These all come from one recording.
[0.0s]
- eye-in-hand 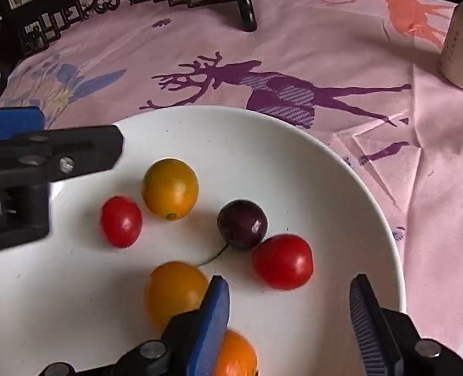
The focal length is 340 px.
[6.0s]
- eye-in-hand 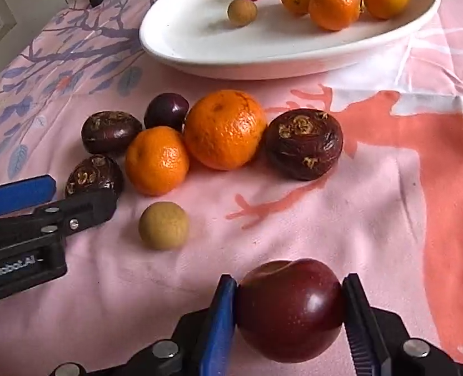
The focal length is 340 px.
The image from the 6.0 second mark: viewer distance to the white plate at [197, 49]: 266 mm
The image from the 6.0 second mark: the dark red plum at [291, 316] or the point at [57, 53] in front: the dark red plum at [291, 316]
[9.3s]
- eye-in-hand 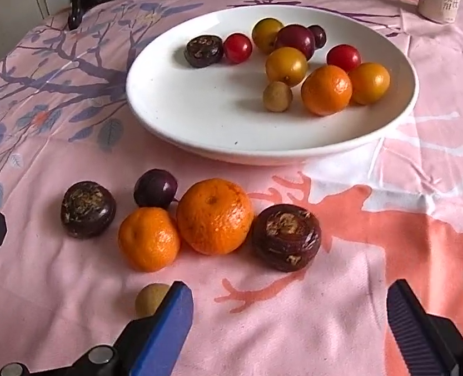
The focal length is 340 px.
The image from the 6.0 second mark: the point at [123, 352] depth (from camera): 143 mm
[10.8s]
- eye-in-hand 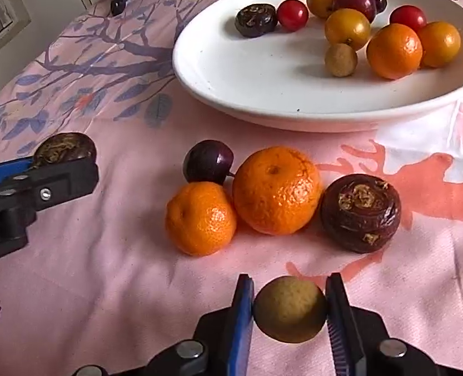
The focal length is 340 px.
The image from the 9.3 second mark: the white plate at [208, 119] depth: 275 mm
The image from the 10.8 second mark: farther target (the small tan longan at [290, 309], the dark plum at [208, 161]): the dark plum
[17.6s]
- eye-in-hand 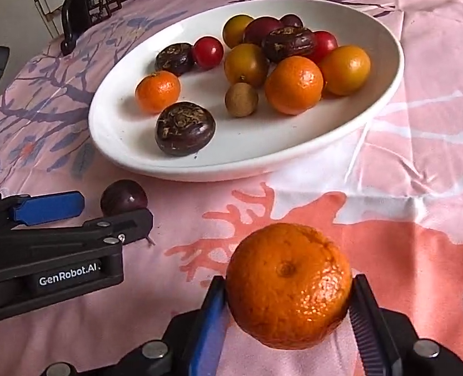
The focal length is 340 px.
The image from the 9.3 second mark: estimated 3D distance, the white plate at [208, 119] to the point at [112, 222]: 113 mm
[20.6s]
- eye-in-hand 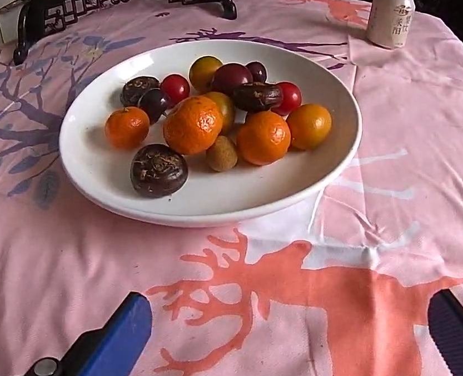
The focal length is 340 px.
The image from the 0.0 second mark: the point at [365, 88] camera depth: 279 mm
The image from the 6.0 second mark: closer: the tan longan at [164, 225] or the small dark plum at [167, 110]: the tan longan
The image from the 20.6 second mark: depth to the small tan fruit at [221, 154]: 248 mm
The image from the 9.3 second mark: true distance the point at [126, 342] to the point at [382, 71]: 262 mm
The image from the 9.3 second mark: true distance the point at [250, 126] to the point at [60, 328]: 198 mm
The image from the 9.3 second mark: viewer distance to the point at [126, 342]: 84 mm
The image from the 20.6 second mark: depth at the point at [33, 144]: 305 mm
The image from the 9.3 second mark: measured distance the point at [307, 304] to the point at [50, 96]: 356 mm
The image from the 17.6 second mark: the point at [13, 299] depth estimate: 107 mm
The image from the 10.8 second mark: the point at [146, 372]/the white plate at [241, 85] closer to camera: the point at [146, 372]
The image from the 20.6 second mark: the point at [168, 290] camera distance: 201 mm
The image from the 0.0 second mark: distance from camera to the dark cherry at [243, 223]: 184 mm
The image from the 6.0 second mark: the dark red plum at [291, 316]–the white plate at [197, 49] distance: 232 mm
